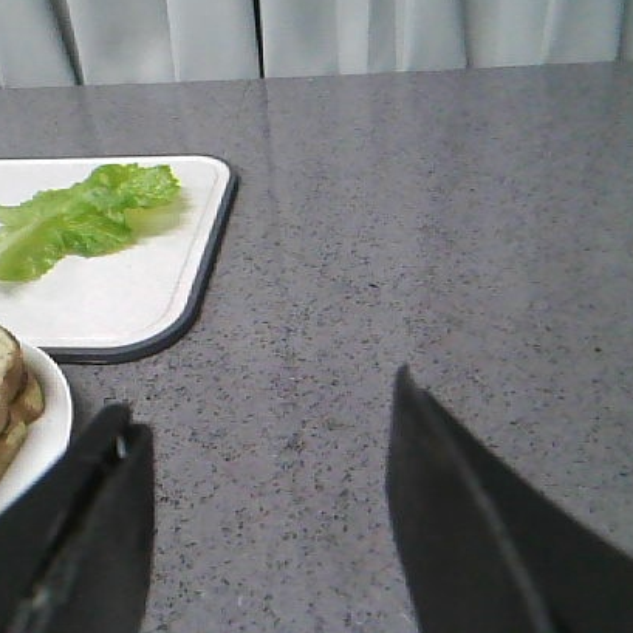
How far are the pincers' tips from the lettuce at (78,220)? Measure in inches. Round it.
Around 17 in
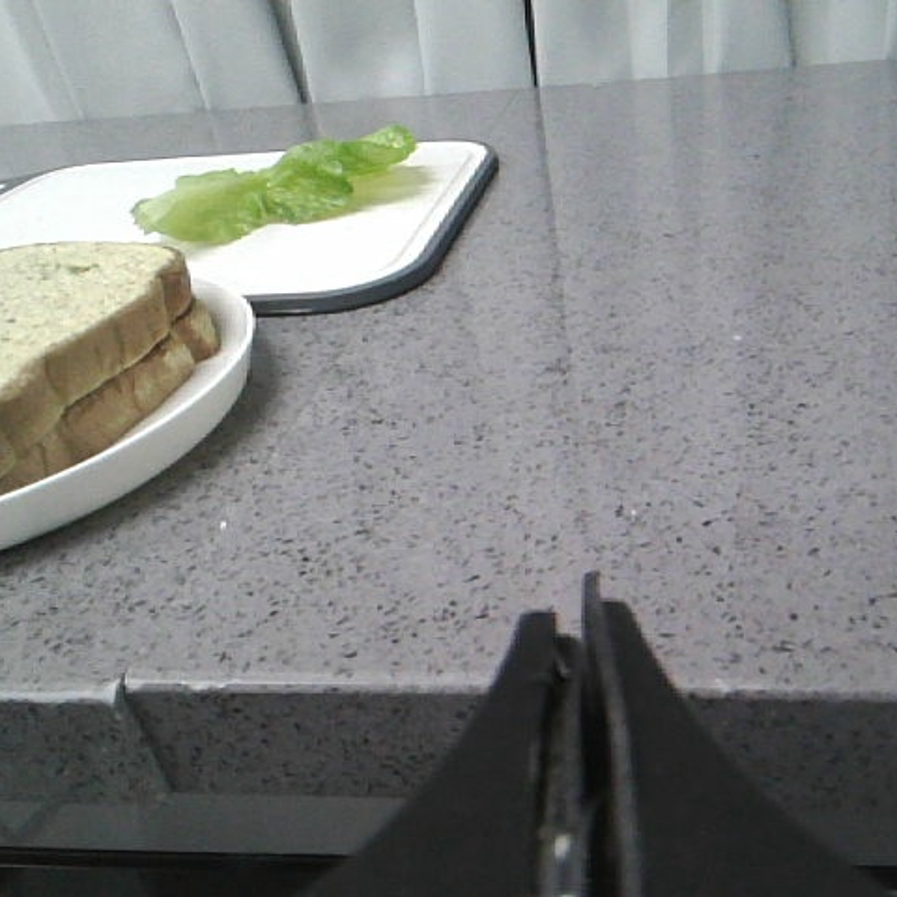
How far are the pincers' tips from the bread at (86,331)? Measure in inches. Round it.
Around 9 in
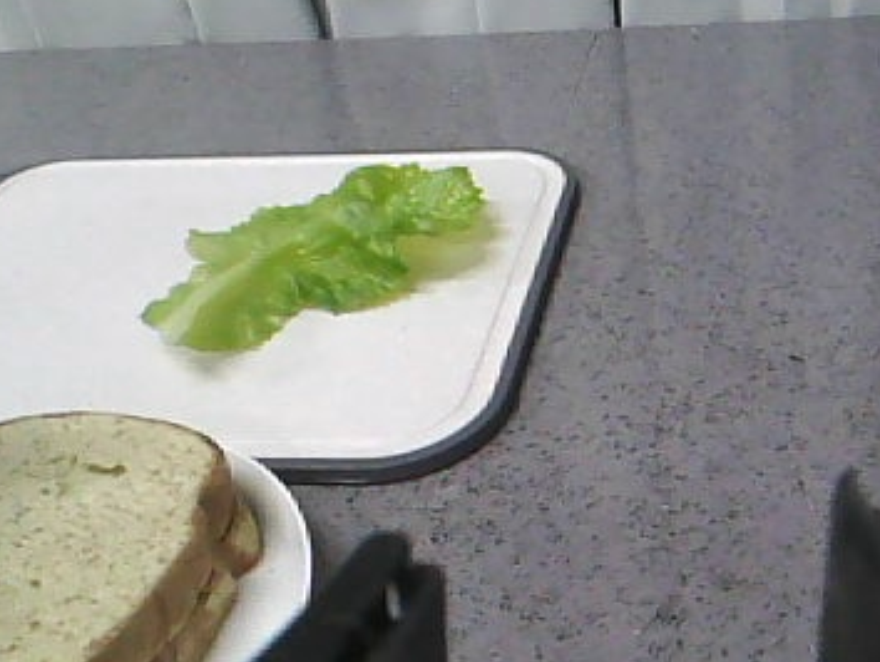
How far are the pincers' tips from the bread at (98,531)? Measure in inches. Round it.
Around 11 in
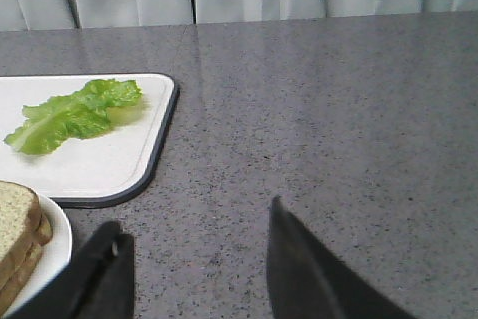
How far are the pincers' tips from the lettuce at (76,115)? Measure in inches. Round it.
Around 17 in
